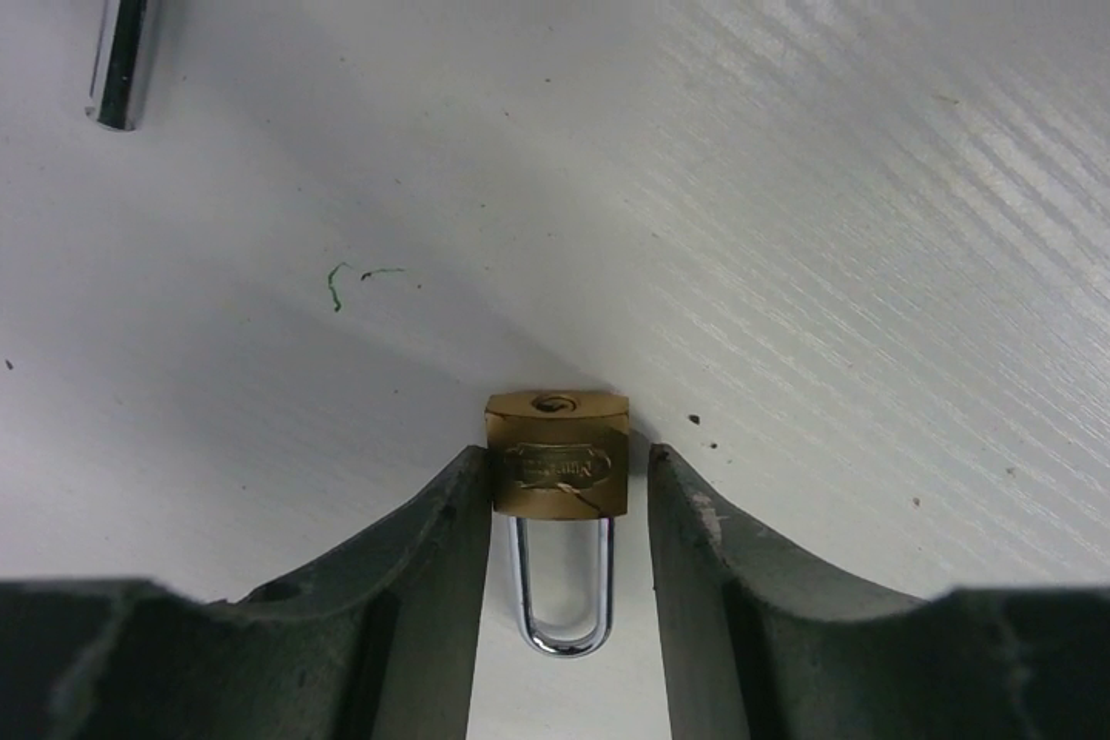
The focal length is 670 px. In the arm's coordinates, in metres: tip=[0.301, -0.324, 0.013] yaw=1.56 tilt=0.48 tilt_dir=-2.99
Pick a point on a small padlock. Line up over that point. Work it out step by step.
Small padlock: pixel (555, 430)
Spot straight below the gripper: (568, 455)
Offset right in the image ~ -0.001 m
Offset up in the image ~ 0.011 m
Image right, in the arm's axes = (cos(yaw), sin(yaw)) = (cos(1.56), sin(1.56)) = (0.011, 1.000)
Image up, in the arm's axes = (-sin(yaw), cos(yaw)) = (-1.000, 0.011)
Move = offset right * image right + offset up * image up = -0.001 * (0.011, 1.000) + 0.011 * (-1.000, 0.011) = (-0.011, -0.001) m
Target = tip + move = (0.301, -0.324) + (-0.011, -0.001) = (0.290, -0.325) m
Distance to move = sqrt((-0.011)**2 + (-0.001)**2) = 0.011 m
Already lined up (within 0.02 m)? 0.011 < 0.02, so yes
